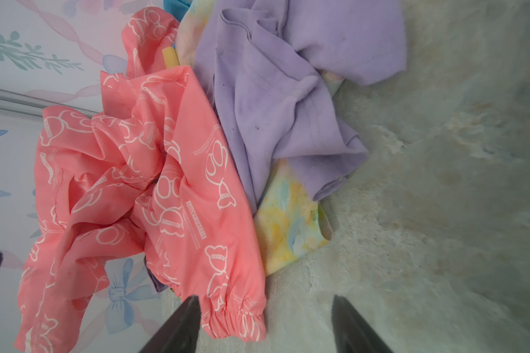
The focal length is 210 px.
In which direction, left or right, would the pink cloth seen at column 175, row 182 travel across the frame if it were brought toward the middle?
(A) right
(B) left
A
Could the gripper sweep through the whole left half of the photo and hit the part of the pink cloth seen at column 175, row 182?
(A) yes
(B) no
A
